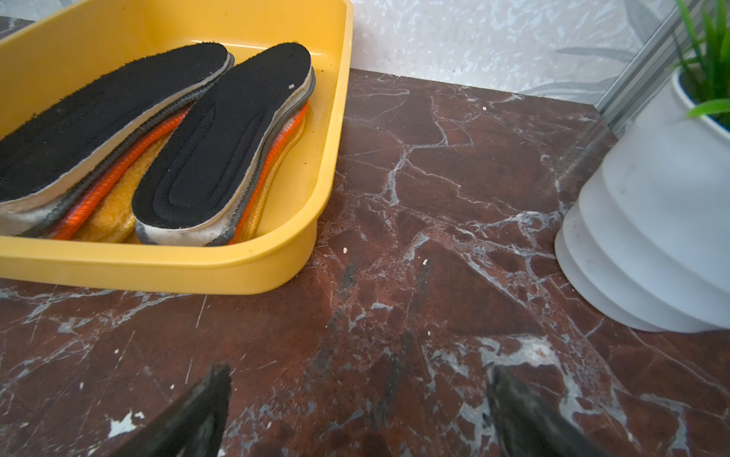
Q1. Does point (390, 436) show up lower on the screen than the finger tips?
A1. yes

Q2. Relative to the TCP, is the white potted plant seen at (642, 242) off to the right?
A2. yes

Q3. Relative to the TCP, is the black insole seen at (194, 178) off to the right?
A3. no

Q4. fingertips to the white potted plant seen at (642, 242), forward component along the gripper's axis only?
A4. 6.1 centimeters

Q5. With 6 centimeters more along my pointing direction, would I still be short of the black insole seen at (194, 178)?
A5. yes

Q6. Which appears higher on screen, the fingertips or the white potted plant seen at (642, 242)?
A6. the white potted plant seen at (642, 242)

